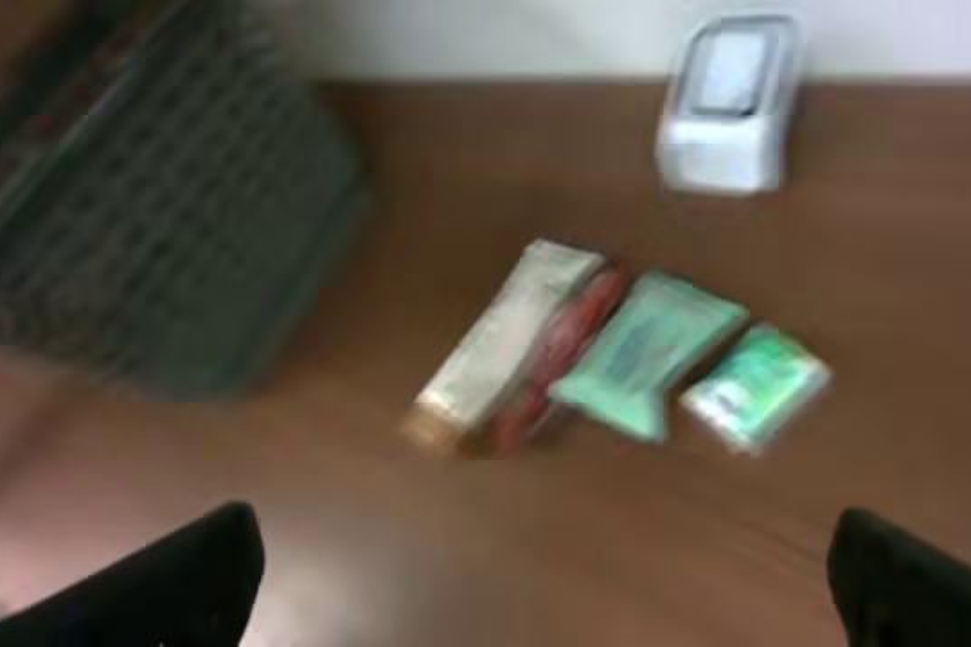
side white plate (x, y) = not in this picture
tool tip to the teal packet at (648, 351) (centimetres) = 34.5
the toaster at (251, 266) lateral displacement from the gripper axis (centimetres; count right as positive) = toaster not found
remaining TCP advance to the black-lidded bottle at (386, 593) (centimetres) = black-lidded bottle not visible
